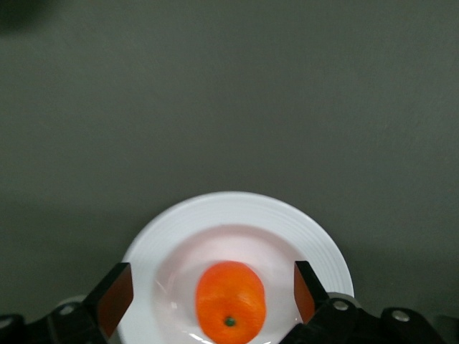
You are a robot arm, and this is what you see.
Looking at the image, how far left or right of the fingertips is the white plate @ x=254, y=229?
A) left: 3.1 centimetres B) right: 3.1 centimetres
B)
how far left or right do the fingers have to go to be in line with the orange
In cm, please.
right: 0.9 centimetres
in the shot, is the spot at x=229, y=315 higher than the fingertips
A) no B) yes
A)
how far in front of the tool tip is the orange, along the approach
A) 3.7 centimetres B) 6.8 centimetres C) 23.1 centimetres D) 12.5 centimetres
B)
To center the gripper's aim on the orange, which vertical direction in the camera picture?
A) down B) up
A)
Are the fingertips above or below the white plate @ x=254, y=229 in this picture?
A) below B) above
A)
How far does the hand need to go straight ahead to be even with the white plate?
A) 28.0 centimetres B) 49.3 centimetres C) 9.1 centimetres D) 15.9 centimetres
C)
